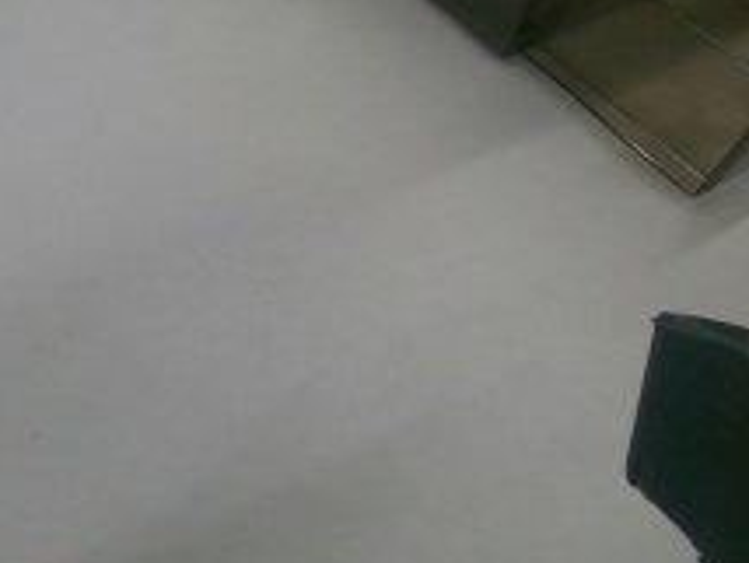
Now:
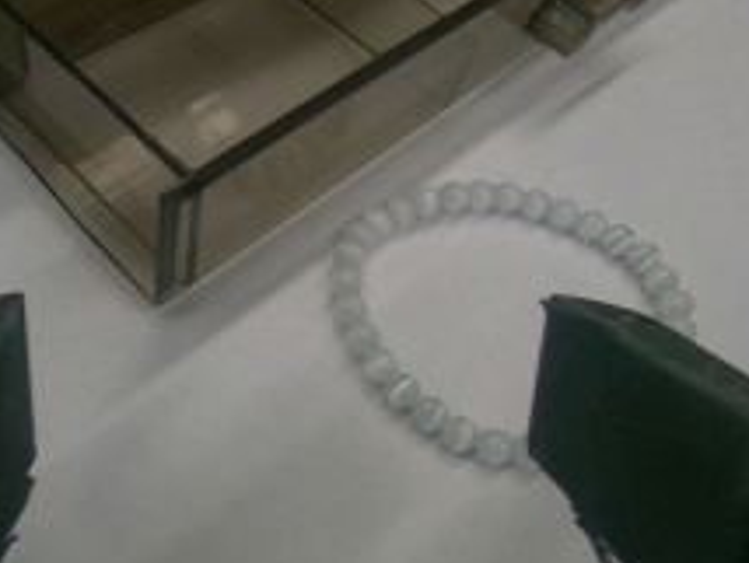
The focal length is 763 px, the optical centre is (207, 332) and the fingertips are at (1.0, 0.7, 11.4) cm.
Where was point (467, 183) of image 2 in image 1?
out of view
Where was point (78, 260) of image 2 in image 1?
[615, 165]
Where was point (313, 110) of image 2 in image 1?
out of view
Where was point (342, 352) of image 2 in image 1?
out of view
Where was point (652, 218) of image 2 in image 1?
out of view
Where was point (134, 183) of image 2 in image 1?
[696, 100]
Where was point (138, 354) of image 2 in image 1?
[674, 234]
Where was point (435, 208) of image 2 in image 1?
out of view
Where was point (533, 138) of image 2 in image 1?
out of view
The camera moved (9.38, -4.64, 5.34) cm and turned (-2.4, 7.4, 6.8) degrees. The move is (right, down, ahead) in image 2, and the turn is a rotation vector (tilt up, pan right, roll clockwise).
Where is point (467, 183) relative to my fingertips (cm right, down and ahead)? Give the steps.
Match in image 1: out of view, so can't triangulate
Depth by eye ≈ 15.7 cm
Right of the camera = (x - centre x) · depth / focal length = (467 - 207) · 15.7 / 763 = 5.3 cm
Down from the camera = (y - centre y) · depth / focal length = (183 - 332) · 15.7 / 763 = -3.1 cm
From the fingertips = (right, down, depth) - fingertips = (5.3, -3.1, 15.7) - (1.0, 0.7, 11.4) = (4.3, -3.8, 4.3) cm
Between the fingers? no
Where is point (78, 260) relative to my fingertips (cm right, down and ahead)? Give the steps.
Match in image 1: (615, 165)
Lens distortion: small
Without the rotation = (615, 165) rotated by (2.4, -7.4, -6.8) degrees = (477, 102)
Parallax in x = 477 - 78 = 399 px
Pixels from centre = 477 - 207 = 270 px
Depth = (focal length · move right - pixels from centre · move ahead) / parallax = (763 · 9.38 - 270 · 5.34) / 399 = (7156.94 - 1441.8) / 399 = 5715.14 / 399 = 14.3 cm
Right of the camera = (x - centre x) · depth / focal length = (78 - 207) · 14.3 / 763 = -2.4 cm
Down from the camera = (y - centre y) · depth / focal length = (260 - 332) · 14.3 / 763 = -1.3 cm
From the fingertips = (right, down, depth) - fingertips = (-2.4, -1.3, 14.3) - (1.0, 0.7, 11.4) = (-3.4, -2.0, 2.9) cm
Between the fingers? no
